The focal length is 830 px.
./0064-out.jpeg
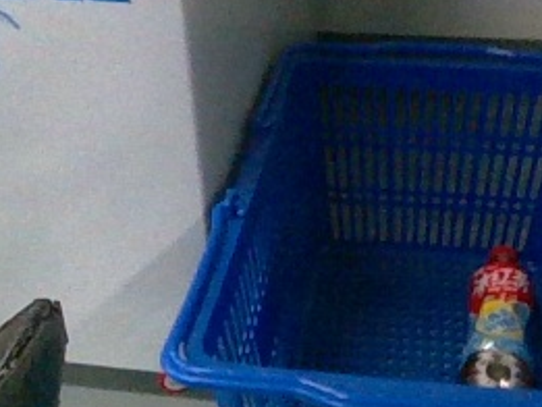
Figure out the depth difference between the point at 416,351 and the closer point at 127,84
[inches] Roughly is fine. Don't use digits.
Nine inches.

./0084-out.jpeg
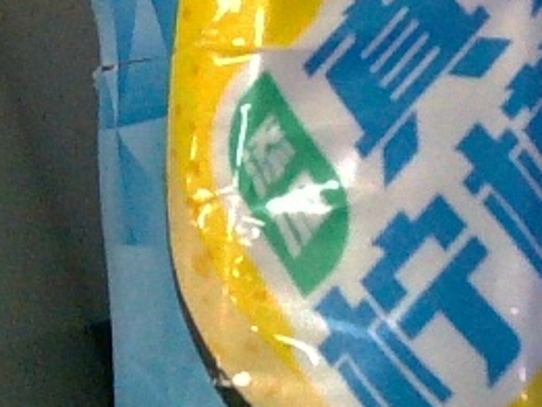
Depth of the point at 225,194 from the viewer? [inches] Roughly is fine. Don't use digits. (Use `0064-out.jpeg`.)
Twenty-seven inches.

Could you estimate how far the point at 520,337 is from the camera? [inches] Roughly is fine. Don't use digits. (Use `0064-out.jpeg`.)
Twenty-nine inches.

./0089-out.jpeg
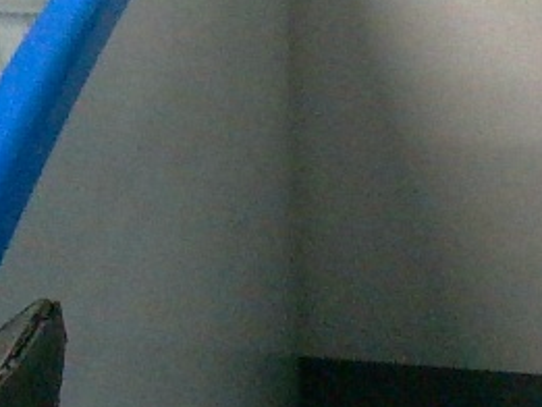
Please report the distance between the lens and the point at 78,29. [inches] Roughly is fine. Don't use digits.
Thirteen inches.

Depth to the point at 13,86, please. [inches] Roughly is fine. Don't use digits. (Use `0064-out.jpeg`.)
Twenty-four inches.

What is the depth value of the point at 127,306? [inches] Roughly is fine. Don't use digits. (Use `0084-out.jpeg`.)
Three inches.

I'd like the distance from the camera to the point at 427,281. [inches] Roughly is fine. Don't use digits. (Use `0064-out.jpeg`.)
Thirty-five inches.

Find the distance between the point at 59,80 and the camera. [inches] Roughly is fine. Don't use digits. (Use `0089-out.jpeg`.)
Twelve inches.

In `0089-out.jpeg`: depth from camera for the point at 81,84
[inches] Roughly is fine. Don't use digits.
Thirteen inches.

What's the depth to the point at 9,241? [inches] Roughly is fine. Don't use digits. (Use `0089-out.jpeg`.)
Eleven inches.

